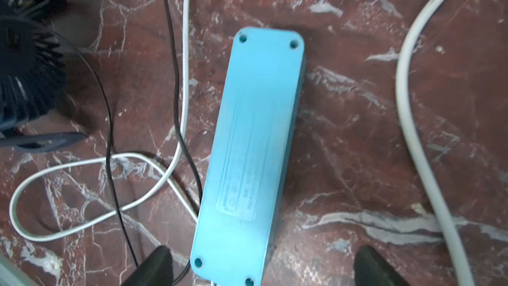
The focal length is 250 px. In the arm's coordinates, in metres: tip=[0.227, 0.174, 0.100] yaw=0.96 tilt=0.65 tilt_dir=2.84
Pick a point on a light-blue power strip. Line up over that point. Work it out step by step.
Light-blue power strip: pixel (251, 144)
Going straight down, the gripper lands at: (291, 210)
Gap right in the picture ~ -0.022 m
Gap up in the picture ~ 0.044 m
Picture right, in the arm's axes = (cos(yaw), sin(yaw)) = (cos(0.96), sin(0.96)) = (0.574, 0.819)
Picture up, in the arm's axes = (-sin(yaw), cos(yaw)) = (-0.819, 0.574)
Move = gap right * picture right + gap up * picture up = -0.022 * (0.574, 0.819) + 0.044 * (-0.819, 0.574) = (-0.049, 0.007) m
Goal = tip + move = (0.227, 0.174) + (-0.049, 0.007) = (0.178, 0.181) m
Length of the move = sqrt((-0.049)**2 + 0.007**2) = 0.049 m
Lined up already (within 0.02 m)? 0.049 >= 0.02, so no
